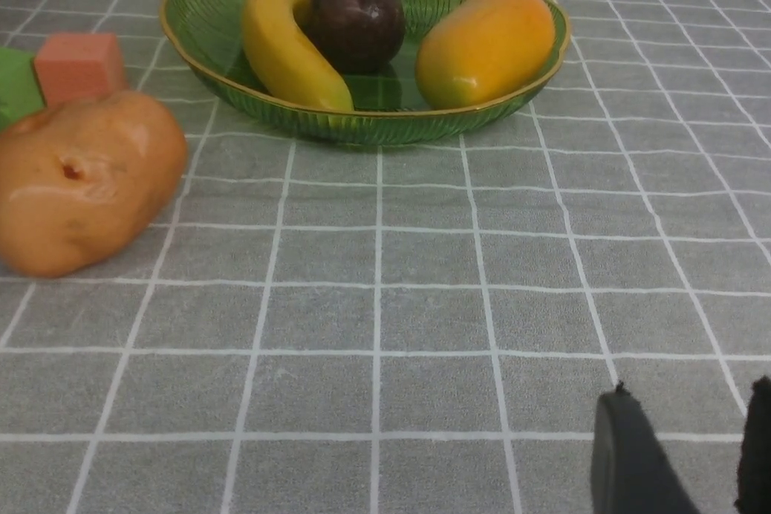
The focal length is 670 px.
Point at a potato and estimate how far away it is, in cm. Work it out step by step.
Location: (75, 182)
Opposite edges: (49, 108), (109, 257)
Size in the image = √((109 − 49)² + (257 − 108)²) = 161 px
Physical size ≈ 6.7 cm
Distance from the camera = focal length × physical size / size in the image = 670 × 6.7 / 161 = 27.9 cm
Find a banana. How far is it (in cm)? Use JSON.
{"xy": [290, 55], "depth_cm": 38.2}
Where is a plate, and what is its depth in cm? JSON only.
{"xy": [387, 128], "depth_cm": 36.1}
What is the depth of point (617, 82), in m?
0.461
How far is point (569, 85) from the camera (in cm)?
45.2
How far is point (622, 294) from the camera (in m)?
0.312
